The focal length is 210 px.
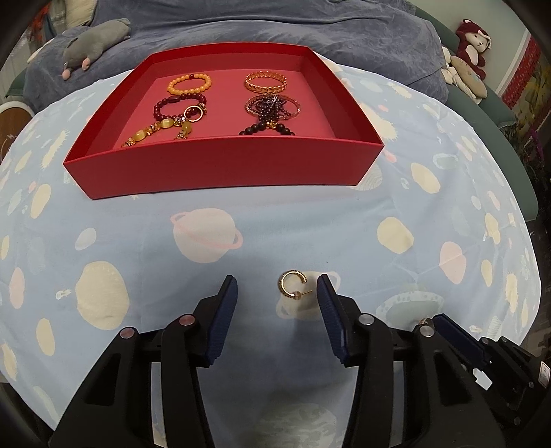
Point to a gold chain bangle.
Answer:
(266,82)

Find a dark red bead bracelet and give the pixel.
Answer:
(179,107)

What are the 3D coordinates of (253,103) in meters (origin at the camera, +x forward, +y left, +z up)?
(0.206, 0.025, 0.133)

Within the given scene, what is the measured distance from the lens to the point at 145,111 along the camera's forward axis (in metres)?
0.192

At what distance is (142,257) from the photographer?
12.1 cm

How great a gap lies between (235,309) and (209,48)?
0.327 metres

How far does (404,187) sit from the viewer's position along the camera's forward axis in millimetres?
181

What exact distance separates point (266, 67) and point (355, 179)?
239 millimetres

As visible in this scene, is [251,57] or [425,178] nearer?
[425,178]

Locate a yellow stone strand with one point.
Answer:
[142,135]

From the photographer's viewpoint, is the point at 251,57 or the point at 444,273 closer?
the point at 444,273

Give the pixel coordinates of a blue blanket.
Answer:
(310, 31)

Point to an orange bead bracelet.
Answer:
(189, 82)

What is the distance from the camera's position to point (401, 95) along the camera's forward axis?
0.312m

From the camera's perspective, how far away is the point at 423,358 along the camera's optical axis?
0.157 feet

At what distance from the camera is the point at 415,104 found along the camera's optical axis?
0.306 meters

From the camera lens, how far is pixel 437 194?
187 mm

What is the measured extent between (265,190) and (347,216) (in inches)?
2.57

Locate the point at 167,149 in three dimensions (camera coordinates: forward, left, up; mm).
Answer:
(110, 65, 45)

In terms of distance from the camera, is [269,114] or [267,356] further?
[269,114]

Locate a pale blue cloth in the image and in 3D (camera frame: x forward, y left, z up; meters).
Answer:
(275, 224), at (0.144, 0.000, 0.000)

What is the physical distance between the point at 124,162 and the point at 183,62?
0.234 m

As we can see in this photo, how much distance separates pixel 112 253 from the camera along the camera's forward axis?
0.118 metres
